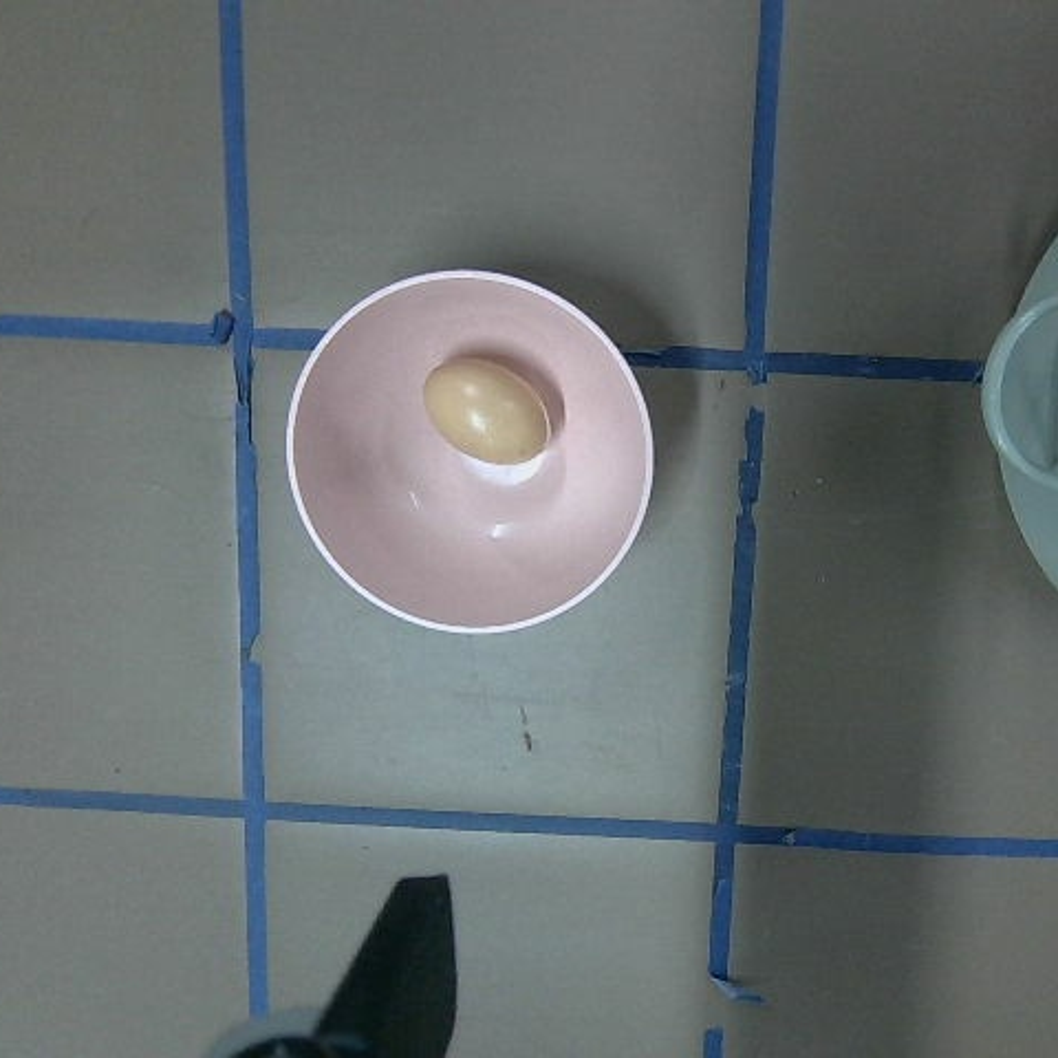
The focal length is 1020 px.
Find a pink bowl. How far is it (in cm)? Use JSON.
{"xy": [455, 541], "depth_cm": 47.7}
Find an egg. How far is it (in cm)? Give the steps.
Location: (488, 413)
Endpoints: (427, 377), (546, 445)
Size in pixels = √((546 - 427)² + (445 - 377)²) = 137 px
Actual size ≈ 6.0 cm
Depth = focal length · actual size / size in pixels = 1020 · 6.0 / 137 = 44.7 cm
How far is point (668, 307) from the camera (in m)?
0.47
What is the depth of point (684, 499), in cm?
48.5
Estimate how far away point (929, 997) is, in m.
0.53
